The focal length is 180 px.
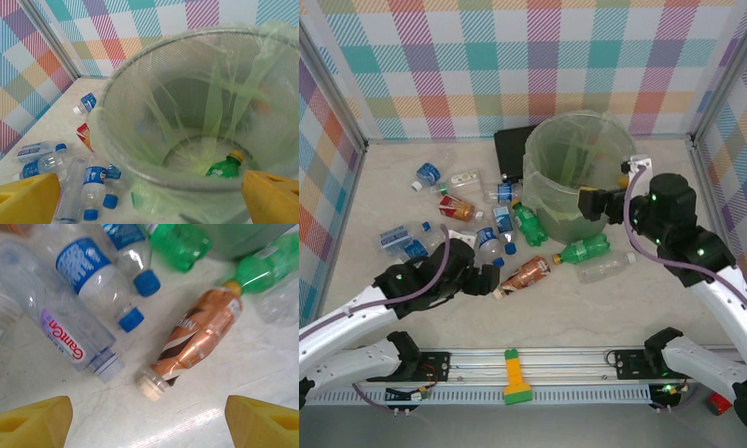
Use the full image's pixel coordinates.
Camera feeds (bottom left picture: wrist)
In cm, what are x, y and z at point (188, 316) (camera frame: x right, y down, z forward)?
(5.2, -2.4, 22.5)

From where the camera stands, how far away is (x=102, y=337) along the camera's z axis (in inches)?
7.67

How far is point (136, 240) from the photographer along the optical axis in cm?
21.7

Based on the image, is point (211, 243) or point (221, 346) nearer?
point (211, 243)

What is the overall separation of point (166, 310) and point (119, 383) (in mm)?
122

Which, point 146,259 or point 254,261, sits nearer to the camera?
point 146,259

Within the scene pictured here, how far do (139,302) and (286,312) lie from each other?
263mm

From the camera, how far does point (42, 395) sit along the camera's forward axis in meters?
0.210

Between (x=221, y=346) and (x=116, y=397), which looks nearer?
(x=116, y=397)

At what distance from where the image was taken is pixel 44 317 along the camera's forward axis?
0.595 feet

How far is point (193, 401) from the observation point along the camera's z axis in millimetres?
250

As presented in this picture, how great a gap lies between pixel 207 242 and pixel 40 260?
20.7 cm

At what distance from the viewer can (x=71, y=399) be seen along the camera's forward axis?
0.710ft

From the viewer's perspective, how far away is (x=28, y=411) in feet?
0.239

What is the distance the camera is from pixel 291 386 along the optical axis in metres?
0.292

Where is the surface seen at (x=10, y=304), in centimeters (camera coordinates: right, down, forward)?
(-14.7, -3.4, 19.5)

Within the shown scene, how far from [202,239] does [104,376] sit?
0.705 ft
